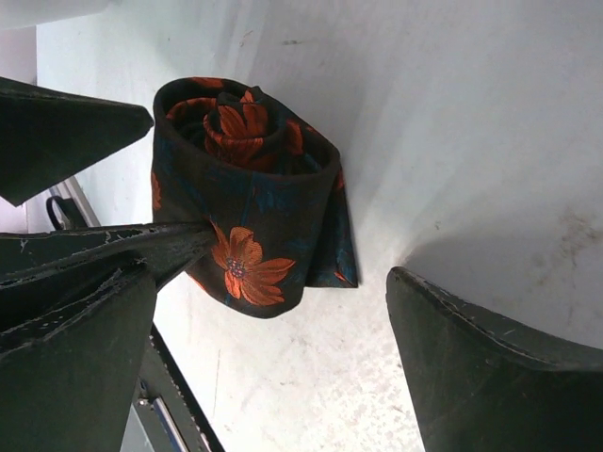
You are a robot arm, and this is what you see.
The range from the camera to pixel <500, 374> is 77 mm.
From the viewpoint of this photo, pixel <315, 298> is 188 mm away.
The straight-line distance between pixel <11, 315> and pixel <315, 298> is 119 mm.
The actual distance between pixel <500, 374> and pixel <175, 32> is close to 232 mm.
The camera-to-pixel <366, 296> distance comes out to 166 mm.
